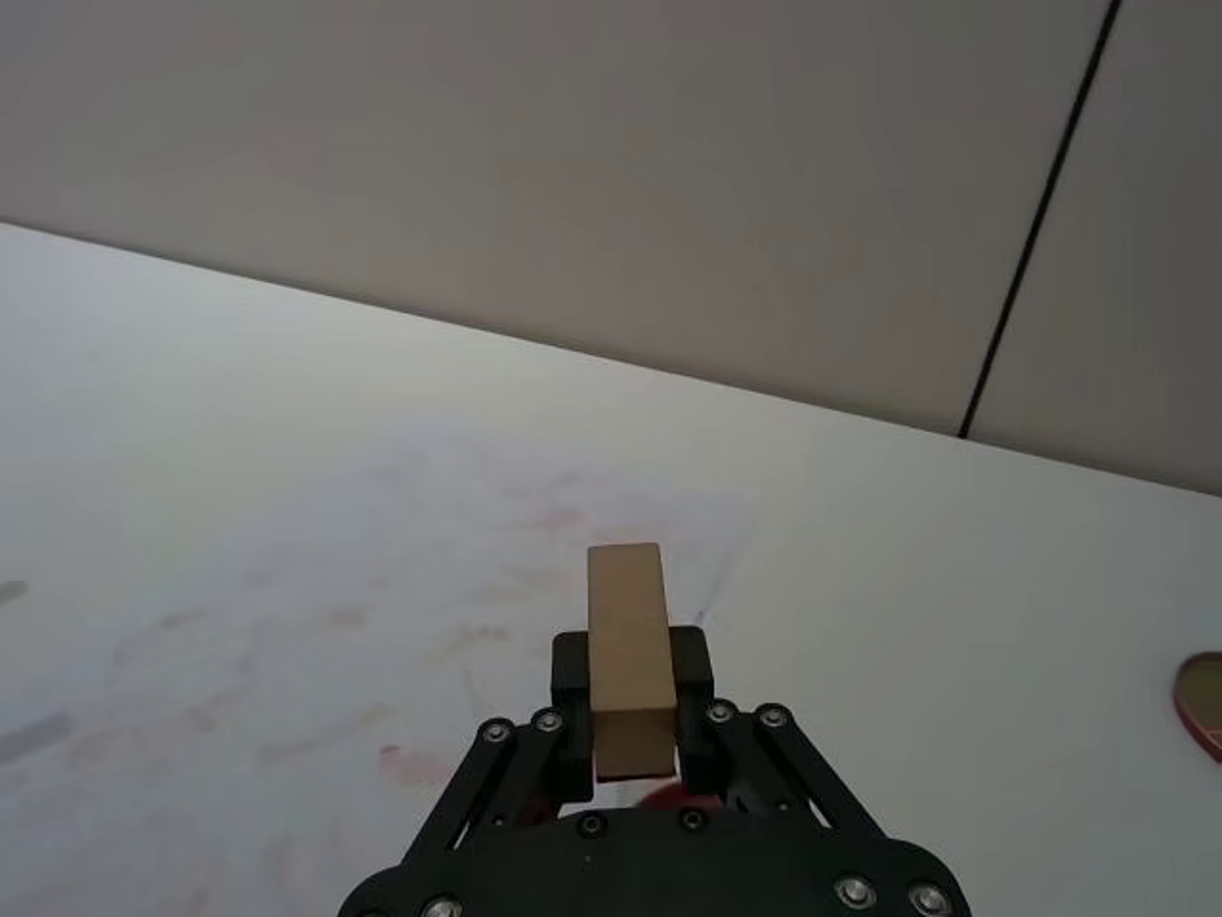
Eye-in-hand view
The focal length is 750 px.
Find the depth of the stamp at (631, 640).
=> 16.7 centimetres.
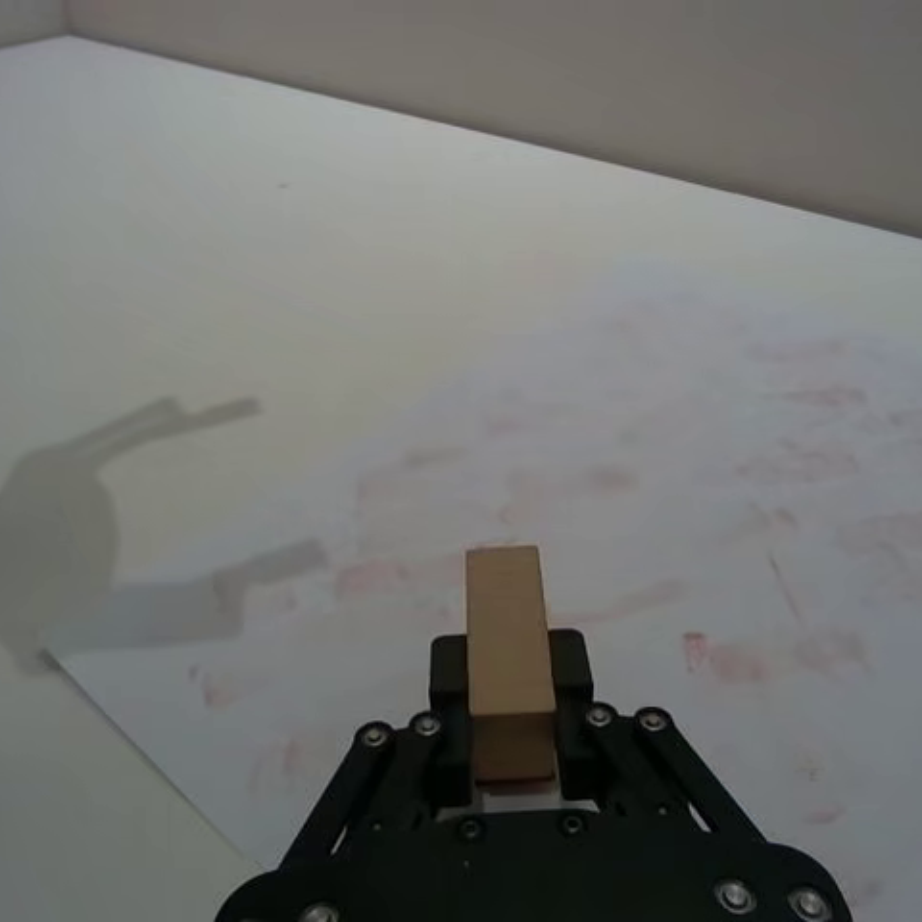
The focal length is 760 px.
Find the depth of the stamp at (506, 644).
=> 16.7 centimetres.
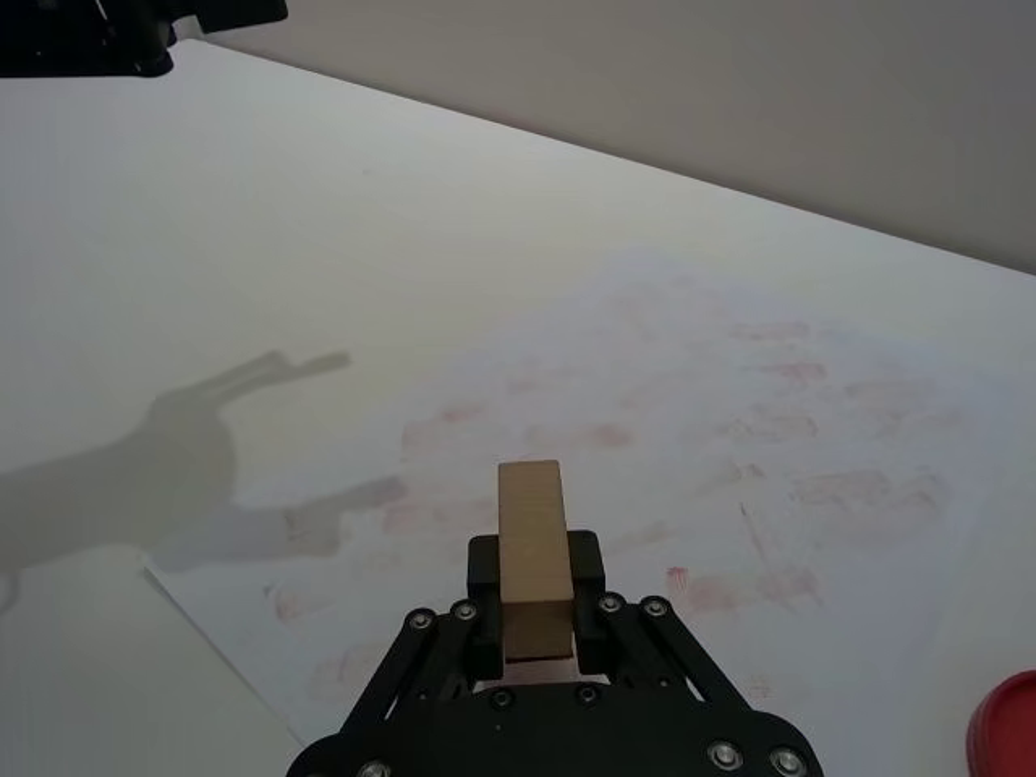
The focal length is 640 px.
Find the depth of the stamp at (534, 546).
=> 16.7 centimetres.
